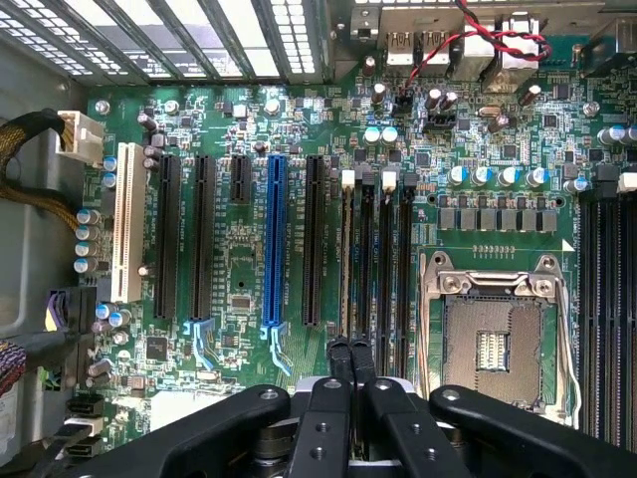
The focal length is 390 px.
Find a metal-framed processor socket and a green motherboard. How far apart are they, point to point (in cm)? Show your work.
Metal-framed processor socket: at (499, 344), depth ≈ 20.3 cm
Green motherboard: at (239, 249), depth ≈ 21.7 cm
Offset in the image plane ≈ 14.6 cm
Depth offset = 21.7 - 20.3 = 1.4 cm
Distance = √(offset in the image plane² + depth offset²) = √(14.6² + 1.4²) = 14.7 cm
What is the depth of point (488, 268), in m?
0.206
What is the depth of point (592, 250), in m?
0.200
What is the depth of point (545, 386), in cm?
20.0
